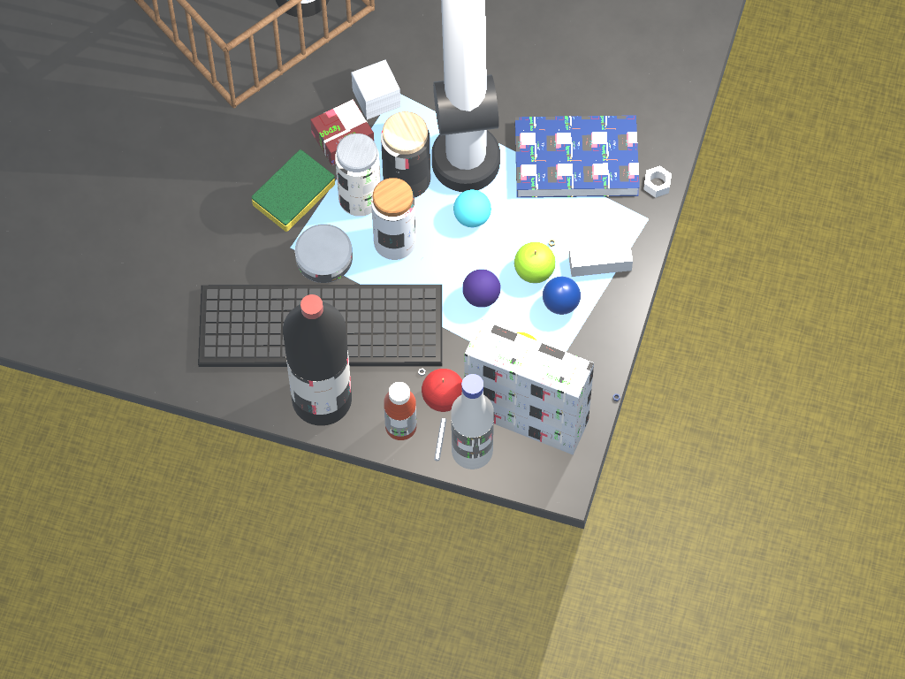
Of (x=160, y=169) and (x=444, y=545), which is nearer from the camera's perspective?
(x=160, y=169)

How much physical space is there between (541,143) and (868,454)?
0.906 m

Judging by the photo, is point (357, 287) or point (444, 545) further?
point (444, 545)

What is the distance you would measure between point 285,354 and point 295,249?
0.165 metres

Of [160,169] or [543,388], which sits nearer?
[543,388]

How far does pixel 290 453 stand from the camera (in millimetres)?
4869

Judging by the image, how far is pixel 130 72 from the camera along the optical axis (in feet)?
14.588

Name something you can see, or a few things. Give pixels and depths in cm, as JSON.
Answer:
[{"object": "block", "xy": [600, 259], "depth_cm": 426.7}, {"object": "cube", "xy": [376, 89], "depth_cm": 436.5}]

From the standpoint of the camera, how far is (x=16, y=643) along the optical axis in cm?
472.6

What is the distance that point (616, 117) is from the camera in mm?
4379

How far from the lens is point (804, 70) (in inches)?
204.32

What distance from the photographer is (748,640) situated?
4.723 metres

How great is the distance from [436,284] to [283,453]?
0.708 metres

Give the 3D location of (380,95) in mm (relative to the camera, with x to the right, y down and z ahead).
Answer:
(-109, -371, 4361)

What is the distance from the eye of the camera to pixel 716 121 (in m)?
5.145

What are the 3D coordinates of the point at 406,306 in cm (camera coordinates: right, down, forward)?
(-6.7, -4.9, 425.1)

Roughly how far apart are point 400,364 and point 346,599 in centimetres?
67.2

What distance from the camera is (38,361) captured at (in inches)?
166.71
